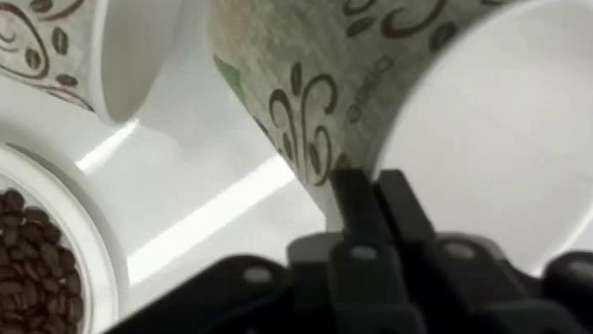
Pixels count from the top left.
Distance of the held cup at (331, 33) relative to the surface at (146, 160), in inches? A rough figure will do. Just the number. 5
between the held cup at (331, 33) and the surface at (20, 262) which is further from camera surface at (20, 262)
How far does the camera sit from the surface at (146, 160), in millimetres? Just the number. 310
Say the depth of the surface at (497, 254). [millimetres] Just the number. 133
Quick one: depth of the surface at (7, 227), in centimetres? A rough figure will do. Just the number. 31
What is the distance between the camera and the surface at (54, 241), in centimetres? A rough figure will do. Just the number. 31
